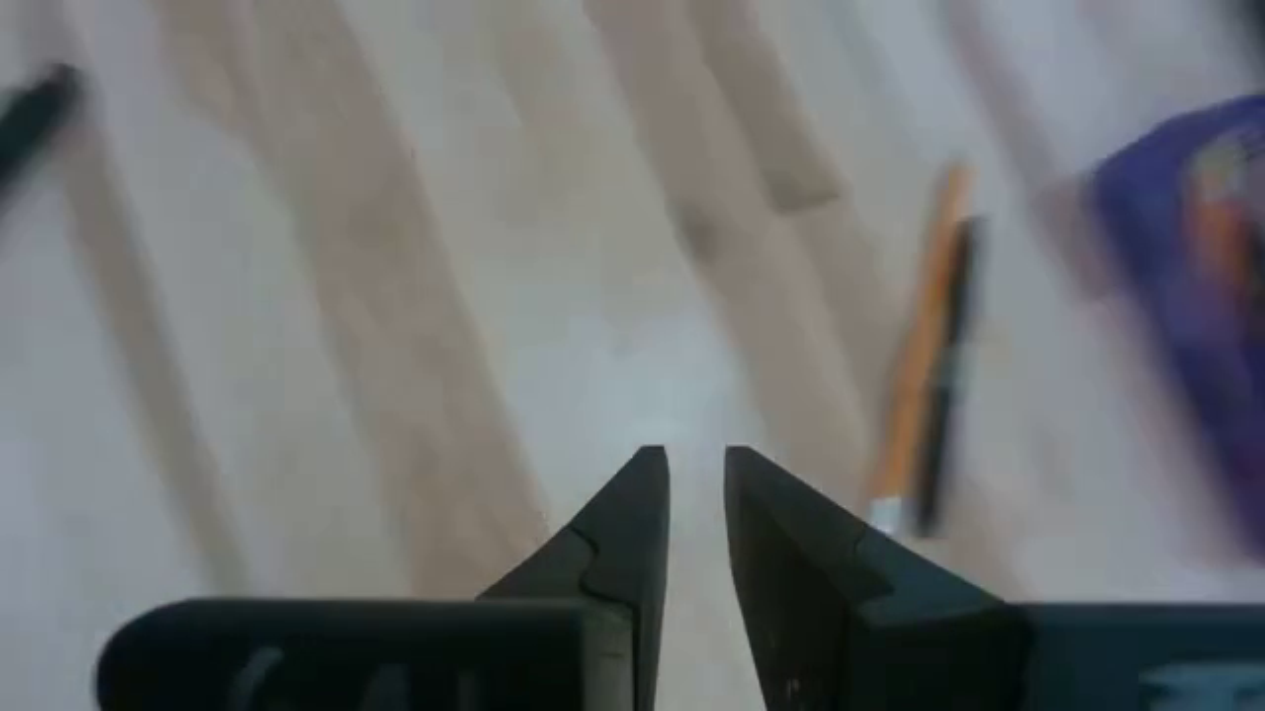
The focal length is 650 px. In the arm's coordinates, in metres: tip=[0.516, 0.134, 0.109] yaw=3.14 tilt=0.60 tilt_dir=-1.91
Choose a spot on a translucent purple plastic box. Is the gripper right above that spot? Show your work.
Translucent purple plastic box: pixel (1196, 297)
Going straight down, the gripper lands at: (589, 481)
Gap right in the image ≈ 0.266 m
Gap up in the image ≈ 0.080 m
Image right, in the arm's axes = (cos(yaw), sin(yaw)) = (cos(3.14), sin(3.14)) = (-1.000, 0.002)
Image up, in the arm's axes = (-sin(yaw), cos(yaw)) = (-0.002, -1.000)
Move = gap right × image right + gap up × image up = 0.266 × (-1.000, 0.002) + 0.080 × (-0.002, -1.000) = (-0.266, -0.079) m
Target = tip + move = (0.516, 0.134) + (-0.266, -0.079) = (0.250, 0.055) m
Distance to move = √((-0.266)² + (-0.079)²) = 0.277 m
Lined up (within 0.02 m)? 0.277 ≥ 0.02, so no
